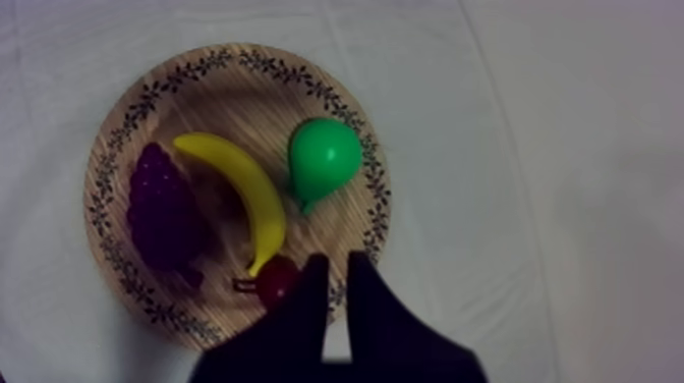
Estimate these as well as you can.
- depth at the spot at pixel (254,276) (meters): 0.354
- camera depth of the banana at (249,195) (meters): 0.339
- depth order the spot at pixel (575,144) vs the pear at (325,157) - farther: spot at pixel (575,144)
